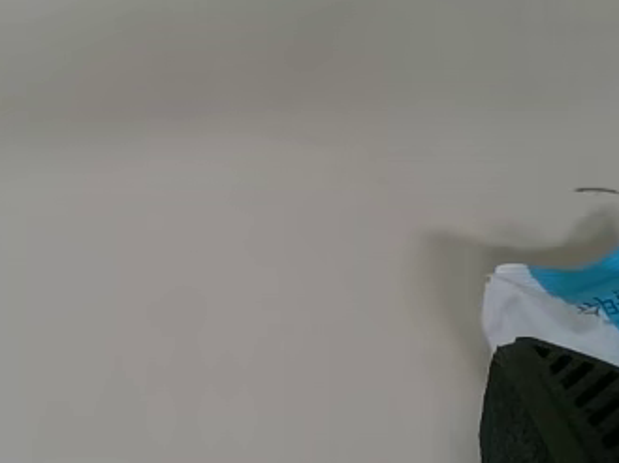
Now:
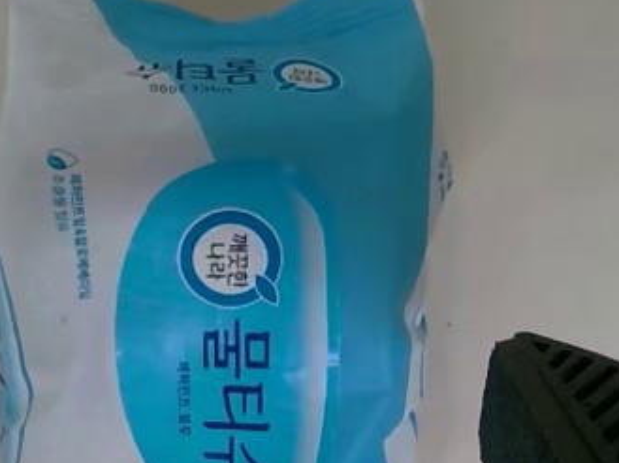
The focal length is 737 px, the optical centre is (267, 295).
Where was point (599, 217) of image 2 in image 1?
out of view
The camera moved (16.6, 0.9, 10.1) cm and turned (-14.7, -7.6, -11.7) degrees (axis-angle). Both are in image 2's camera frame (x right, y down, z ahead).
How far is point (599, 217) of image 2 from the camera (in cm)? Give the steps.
Match in image 1: out of view, so can't triangulate
Estimated depth: about 18.0 cm
